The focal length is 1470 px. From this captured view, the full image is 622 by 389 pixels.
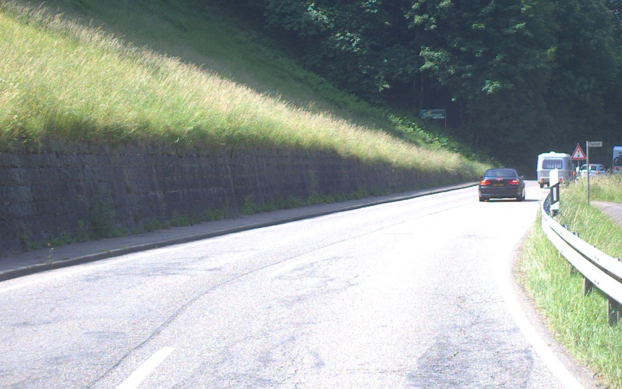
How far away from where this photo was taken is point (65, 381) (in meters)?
10.6

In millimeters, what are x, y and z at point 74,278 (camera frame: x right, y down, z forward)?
(-3256, 1149, 20360)

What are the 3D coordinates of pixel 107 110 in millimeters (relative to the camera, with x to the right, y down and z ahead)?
(-4286, -1765, 31174)

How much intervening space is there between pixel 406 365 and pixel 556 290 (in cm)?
515

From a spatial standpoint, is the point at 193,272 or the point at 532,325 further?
the point at 193,272

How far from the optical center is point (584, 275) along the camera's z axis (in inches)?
621

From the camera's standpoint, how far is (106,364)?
11.6 m

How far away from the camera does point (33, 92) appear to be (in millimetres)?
27954

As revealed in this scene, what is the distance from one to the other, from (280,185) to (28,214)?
2094 cm

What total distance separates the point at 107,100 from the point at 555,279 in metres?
17.4

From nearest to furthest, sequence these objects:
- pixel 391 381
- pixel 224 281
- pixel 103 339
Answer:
pixel 391 381 → pixel 103 339 → pixel 224 281

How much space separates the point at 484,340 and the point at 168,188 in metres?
22.5

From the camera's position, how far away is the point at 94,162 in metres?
30.0

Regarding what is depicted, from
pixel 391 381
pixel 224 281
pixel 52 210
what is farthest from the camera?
pixel 52 210

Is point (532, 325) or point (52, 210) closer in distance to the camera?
point (532, 325)

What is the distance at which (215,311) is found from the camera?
15.4 metres

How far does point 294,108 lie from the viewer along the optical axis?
50.2 metres

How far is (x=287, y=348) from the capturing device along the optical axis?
12.2 m

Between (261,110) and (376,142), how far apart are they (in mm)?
20811

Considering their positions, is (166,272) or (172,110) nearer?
(166,272)

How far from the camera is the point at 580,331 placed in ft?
41.3

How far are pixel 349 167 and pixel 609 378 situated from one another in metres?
48.8

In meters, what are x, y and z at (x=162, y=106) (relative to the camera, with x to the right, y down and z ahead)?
(-3.64, -2.16, 36.30)
